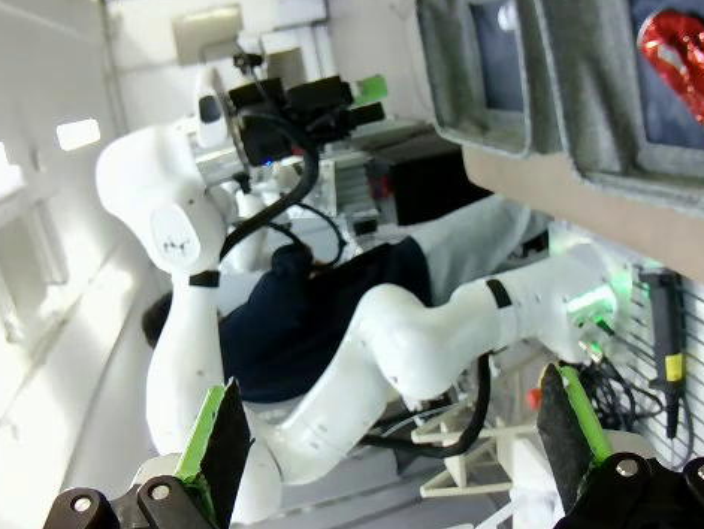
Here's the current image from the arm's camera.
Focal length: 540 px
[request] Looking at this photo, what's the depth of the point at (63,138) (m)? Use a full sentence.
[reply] Relative to the camera, the point at (63,138) sits at a depth of 3.726 metres.
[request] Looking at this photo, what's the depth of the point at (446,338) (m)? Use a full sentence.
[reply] Relative to the camera, the point at (446,338) sits at a depth of 0.754 metres.
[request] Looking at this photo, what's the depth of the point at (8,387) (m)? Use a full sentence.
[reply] Relative to the camera, the point at (8,387) sits at a depth of 2.162 metres.
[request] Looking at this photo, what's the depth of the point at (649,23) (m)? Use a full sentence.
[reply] Relative to the camera, the point at (649,23) sits at a depth of 0.352 metres.
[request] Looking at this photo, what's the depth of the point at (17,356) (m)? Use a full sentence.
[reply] Relative to the camera, the point at (17,356) sits at a depth of 2.337 metres.
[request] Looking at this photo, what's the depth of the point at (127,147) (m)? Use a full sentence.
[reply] Relative to the camera, the point at (127,147) sits at a depth of 0.581 metres.
